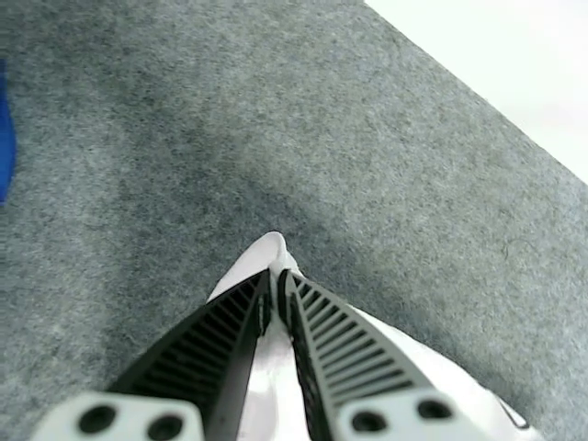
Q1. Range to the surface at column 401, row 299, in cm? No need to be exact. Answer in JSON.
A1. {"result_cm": 29}

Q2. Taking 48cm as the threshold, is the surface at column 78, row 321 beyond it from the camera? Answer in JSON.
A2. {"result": false}

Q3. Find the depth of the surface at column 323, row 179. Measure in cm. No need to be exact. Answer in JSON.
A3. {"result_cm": 28}

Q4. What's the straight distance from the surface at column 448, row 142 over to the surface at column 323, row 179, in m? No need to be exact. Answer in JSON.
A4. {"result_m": 0.11}

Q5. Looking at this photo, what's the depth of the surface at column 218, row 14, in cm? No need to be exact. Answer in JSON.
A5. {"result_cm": 27}

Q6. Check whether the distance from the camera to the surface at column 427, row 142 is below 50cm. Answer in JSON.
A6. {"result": true}

